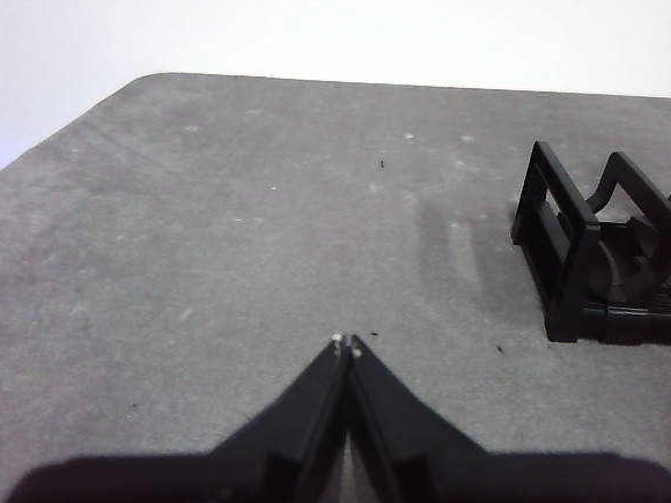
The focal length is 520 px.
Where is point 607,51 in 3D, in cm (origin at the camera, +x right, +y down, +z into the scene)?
(37.0, -27.2, 70.8)

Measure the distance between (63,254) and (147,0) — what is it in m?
0.50

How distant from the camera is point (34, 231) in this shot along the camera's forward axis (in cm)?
39.4

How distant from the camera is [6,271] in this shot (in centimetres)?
35.2

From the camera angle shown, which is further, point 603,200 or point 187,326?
point 603,200

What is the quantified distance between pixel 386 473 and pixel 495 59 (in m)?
0.74

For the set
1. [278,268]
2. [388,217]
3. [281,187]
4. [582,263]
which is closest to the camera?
[582,263]

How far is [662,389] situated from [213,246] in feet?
0.96

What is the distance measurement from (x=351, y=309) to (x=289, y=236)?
94mm

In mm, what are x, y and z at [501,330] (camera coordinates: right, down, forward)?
(100, 47, 314)

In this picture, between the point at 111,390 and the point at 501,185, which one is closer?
the point at 111,390

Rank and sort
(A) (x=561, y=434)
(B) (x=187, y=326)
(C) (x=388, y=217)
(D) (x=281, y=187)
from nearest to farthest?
(A) (x=561, y=434), (B) (x=187, y=326), (C) (x=388, y=217), (D) (x=281, y=187)

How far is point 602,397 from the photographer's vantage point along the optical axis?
0.27 meters

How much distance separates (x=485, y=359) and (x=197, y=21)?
0.64 meters

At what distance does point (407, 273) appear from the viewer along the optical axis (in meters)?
0.36

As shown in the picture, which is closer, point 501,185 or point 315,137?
point 501,185

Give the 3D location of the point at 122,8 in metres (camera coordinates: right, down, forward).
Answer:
(-0.295, -0.336, 0.734)

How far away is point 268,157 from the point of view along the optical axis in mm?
518

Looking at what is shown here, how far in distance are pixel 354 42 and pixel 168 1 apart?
0.852 ft

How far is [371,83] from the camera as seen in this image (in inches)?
29.33

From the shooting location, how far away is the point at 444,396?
0.887ft

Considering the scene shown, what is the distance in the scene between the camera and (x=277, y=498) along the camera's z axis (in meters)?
0.06

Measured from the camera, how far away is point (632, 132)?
0.60m
